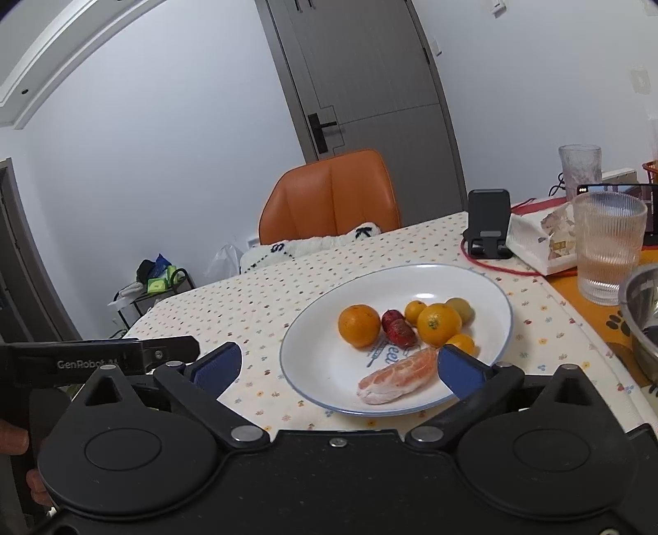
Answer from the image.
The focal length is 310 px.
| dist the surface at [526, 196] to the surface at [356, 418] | 46.9 inches |
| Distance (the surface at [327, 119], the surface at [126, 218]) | 60.5 inches |
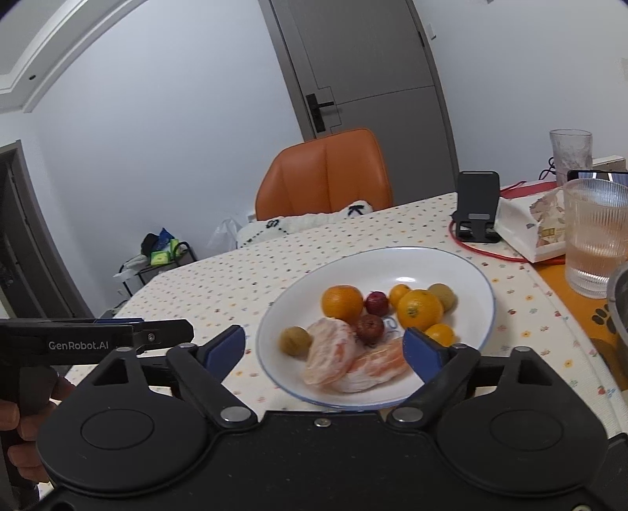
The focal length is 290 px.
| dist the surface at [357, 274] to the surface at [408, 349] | 7.9 inches |
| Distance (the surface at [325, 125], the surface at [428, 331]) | 63.6 inches |
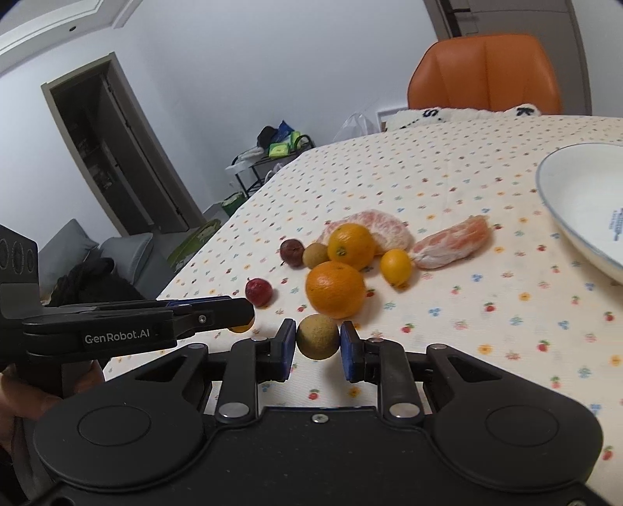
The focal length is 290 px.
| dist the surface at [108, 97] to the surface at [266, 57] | 70.2 inches |
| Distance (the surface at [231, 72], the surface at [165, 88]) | 31.3 inches |
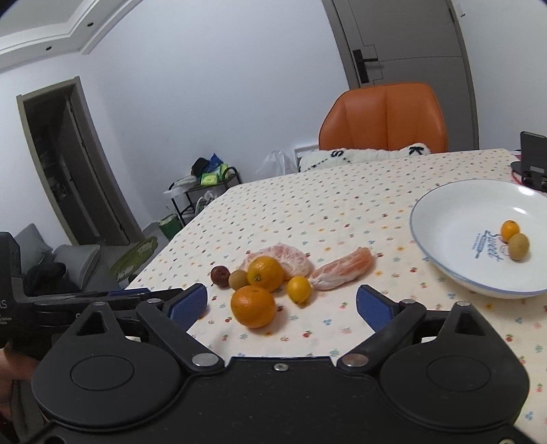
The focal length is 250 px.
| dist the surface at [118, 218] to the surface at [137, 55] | 70.4 inches |
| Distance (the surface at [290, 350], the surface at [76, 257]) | 67.1 inches |
